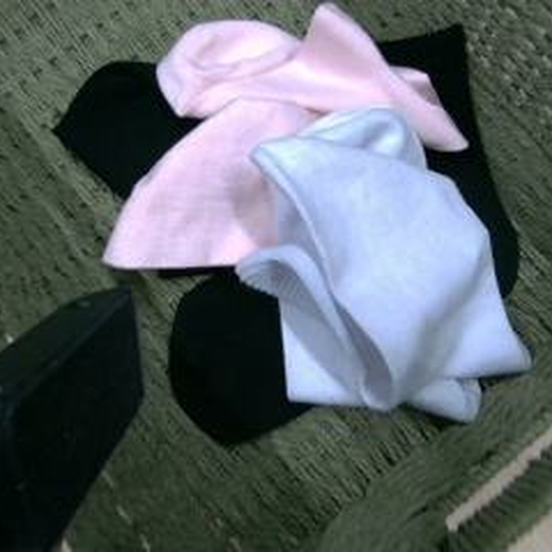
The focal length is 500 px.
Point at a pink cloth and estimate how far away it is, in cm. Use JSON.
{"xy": [233, 60], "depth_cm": 25.2}
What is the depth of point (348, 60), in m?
0.239
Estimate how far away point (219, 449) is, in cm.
24.3
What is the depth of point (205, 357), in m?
0.239
